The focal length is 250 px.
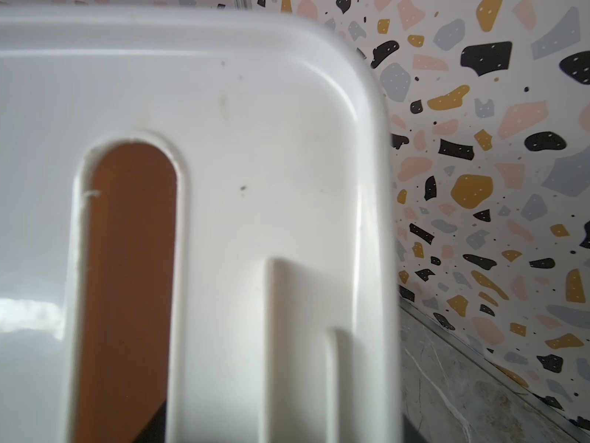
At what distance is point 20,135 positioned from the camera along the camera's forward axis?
6.7cm

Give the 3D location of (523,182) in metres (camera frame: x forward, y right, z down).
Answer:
(0.382, 0.330, -0.053)

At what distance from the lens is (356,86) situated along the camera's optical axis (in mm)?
72

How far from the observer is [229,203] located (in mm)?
67

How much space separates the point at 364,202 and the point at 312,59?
41 millimetres

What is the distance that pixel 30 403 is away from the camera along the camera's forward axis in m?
0.064

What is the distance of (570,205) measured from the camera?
35.6cm

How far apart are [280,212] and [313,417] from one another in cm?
4.8

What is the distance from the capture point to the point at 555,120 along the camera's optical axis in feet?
1.080

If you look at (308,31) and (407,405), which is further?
(407,405)

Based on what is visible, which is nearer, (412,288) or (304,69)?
(304,69)

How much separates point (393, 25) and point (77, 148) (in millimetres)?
487

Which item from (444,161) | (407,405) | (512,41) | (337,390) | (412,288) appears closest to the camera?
(337,390)

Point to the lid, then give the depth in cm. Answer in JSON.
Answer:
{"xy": [236, 153], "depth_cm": 6.9}

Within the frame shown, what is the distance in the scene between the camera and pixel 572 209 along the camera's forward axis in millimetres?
357

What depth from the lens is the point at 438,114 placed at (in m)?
0.420

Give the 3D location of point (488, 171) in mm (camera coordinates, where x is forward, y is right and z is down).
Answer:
(408, 300, -72)
